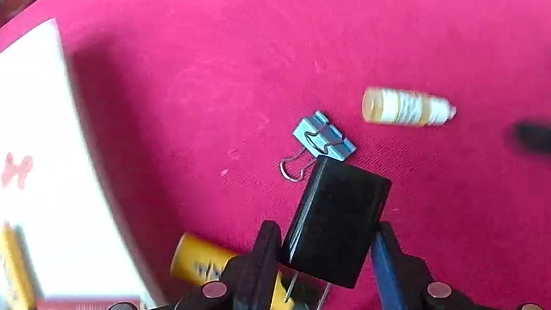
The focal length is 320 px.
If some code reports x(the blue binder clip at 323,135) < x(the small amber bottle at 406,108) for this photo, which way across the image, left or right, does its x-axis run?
right

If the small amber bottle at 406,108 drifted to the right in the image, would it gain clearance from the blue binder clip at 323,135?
yes

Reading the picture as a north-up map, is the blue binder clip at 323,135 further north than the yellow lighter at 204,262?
yes

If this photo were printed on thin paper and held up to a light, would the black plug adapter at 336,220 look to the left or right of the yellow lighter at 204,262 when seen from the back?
left

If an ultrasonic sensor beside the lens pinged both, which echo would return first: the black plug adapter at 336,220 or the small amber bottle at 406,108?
the black plug adapter

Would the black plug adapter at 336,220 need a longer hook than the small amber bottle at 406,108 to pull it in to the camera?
no

